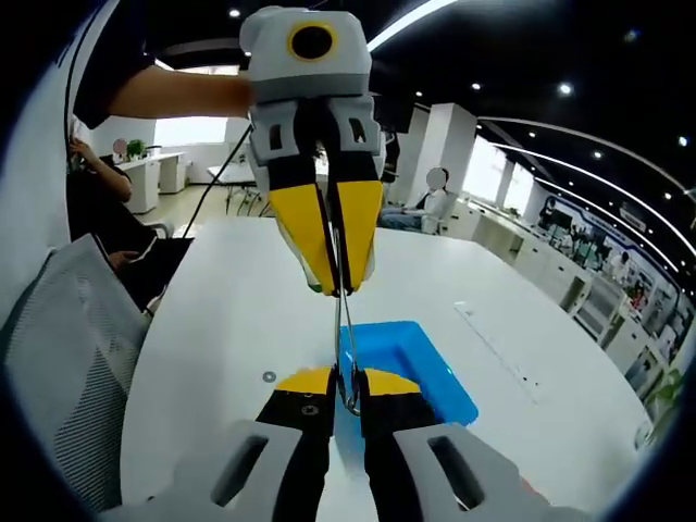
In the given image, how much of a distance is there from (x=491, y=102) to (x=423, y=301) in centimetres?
417.3

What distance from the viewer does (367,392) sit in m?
0.084

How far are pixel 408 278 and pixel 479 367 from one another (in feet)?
0.895

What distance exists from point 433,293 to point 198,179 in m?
4.636

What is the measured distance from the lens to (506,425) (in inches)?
8.27

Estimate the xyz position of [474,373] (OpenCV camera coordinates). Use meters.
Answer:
(0.200, 0.173, 0.302)

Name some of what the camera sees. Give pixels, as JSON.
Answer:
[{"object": "tweezers", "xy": [343, 338]}]

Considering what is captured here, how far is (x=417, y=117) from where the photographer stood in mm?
3877

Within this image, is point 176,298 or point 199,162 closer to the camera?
point 176,298

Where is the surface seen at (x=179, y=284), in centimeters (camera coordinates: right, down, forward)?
(-30.2, 3.2, 32.6)

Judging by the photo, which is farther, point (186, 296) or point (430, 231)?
point (430, 231)

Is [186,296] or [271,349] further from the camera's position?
[186,296]

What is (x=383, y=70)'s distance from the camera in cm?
281.6

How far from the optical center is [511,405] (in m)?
0.244

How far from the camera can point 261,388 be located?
0.725 feet

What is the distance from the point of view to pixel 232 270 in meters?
0.408

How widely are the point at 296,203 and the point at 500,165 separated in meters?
6.296

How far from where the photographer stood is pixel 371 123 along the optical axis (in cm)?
11.7
